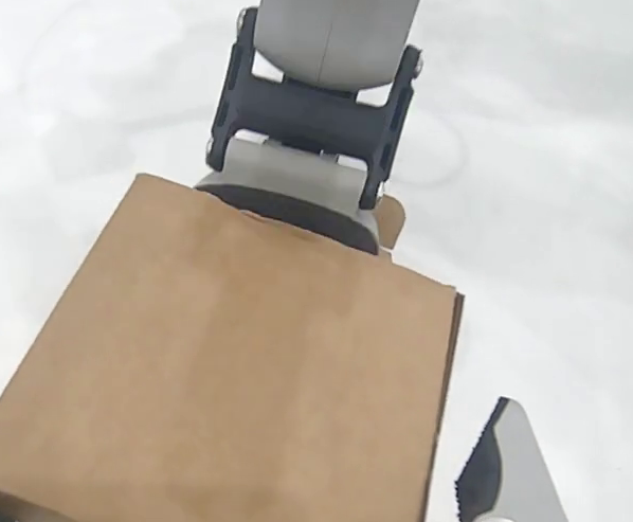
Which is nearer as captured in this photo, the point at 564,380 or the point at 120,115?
the point at 564,380

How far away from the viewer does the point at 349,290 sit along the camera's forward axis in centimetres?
12.5

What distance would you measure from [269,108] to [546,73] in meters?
0.30

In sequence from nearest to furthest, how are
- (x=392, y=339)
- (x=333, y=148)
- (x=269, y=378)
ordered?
1. (x=269, y=378)
2. (x=392, y=339)
3. (x=333, y=148)

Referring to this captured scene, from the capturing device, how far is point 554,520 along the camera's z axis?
0.09 metres

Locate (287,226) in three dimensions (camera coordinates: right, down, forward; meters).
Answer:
(-0.007, -0.009, 0.133)

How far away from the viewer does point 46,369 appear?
85mm

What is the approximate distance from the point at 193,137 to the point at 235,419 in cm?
19.3

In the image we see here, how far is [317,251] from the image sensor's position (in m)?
0.13

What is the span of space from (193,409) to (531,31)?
1.363ft

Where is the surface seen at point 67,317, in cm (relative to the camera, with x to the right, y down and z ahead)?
(-4.9, 1.0, 9.4)

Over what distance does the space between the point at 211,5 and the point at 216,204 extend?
243 millimetres

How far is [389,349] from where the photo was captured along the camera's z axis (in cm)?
11.7

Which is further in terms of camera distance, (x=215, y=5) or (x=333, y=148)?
(x=215, y=5)

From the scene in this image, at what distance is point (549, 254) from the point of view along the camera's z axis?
0.27m

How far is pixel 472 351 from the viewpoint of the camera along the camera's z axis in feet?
0.73

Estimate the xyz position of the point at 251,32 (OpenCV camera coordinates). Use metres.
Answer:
(-0.017, -0.056, 0.139)

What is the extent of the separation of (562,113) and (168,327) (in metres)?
0.33

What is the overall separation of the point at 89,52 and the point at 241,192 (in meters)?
0.19

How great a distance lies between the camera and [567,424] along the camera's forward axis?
0.695 feet

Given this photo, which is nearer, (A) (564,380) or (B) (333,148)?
(B) (333,148)

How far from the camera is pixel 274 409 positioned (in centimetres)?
9.3

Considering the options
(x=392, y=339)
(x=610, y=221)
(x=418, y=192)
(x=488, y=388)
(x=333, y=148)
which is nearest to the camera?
(x=392, y=339)
